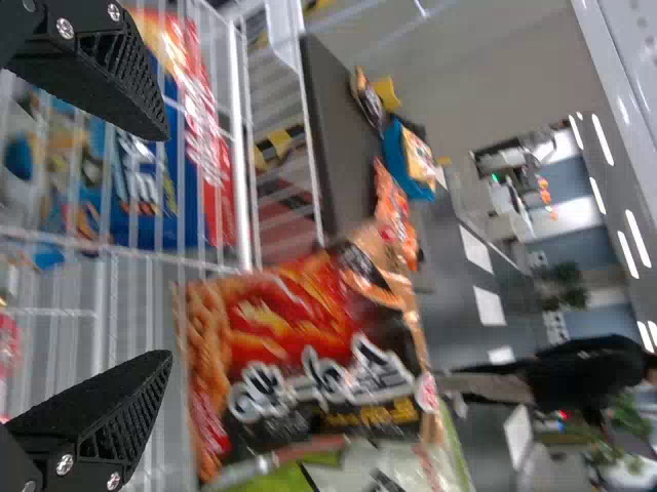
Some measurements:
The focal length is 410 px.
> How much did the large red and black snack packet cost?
The photo doesn't show its price, so I can't tell.
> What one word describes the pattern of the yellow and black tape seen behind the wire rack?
Striped
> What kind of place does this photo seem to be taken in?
It looks like an indoor room, such as a lab or office, with a white wire rack and a dark table.
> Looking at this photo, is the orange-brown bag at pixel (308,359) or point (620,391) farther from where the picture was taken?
Given the orange-brown bag at pixel (308,359) and point (620,391), the farther one from the lens is point (620,391).
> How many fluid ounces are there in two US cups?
16 fluid ounces
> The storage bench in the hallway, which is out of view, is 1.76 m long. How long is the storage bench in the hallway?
The storage bench in the hallway is 1.76 m long.
